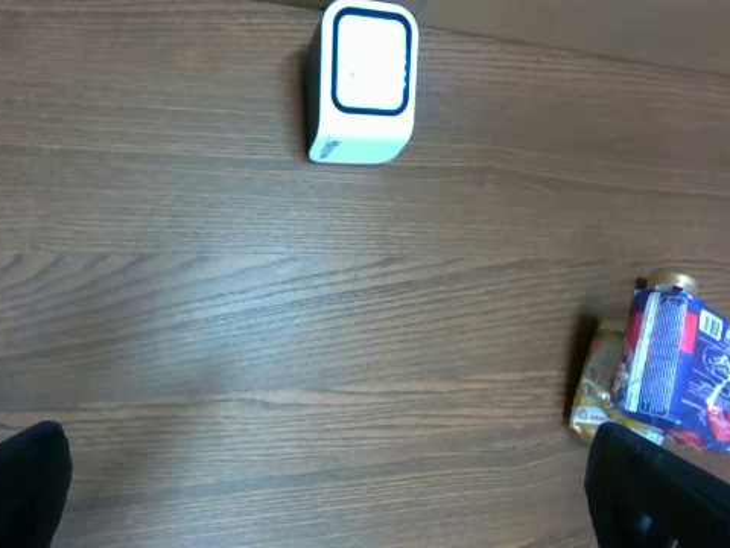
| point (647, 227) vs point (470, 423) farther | Point (647, 227). |
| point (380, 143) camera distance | 45.0 cm. |
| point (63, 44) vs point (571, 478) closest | Point (63, 44). |
